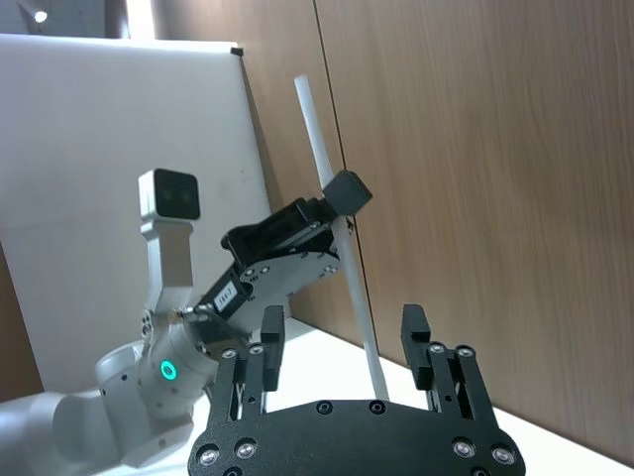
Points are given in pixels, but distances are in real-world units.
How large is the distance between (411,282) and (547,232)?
22.4cm

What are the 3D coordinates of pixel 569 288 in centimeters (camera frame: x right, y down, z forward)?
(23.8, 4.8, 36.7)

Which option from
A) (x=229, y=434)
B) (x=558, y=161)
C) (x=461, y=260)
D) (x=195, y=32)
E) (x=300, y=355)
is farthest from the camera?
(x=195, y=32)

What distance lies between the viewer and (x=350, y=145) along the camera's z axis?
0.620 m

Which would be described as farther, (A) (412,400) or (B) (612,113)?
(A) (412,400)

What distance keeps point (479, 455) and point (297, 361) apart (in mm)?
667

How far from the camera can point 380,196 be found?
1.917 feet

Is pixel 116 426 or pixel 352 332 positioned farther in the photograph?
pixel 352 332

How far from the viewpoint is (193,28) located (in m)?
1.153

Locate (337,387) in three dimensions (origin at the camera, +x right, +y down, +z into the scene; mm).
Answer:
(29, 235, 611)

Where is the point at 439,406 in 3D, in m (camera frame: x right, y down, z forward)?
(0.041, 0.057, 0.130)

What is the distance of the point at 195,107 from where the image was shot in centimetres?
88.8

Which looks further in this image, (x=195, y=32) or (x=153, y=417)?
(x=195, y=32)

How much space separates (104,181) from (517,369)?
814mm

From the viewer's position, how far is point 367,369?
0.646 metres

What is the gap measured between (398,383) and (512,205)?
322 millimetres

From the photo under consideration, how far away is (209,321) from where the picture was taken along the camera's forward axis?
27.8 cm

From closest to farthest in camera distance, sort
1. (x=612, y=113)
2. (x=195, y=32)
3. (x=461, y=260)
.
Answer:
(x=612, y=113), (x=461, y=260), (x=195, y=32)

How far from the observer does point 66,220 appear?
0.780 m

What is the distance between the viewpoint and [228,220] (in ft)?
3.062

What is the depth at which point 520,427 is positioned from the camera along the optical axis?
43.6 cm

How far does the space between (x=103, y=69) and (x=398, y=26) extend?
2.093 feet

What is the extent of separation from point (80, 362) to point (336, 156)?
674 millimetres
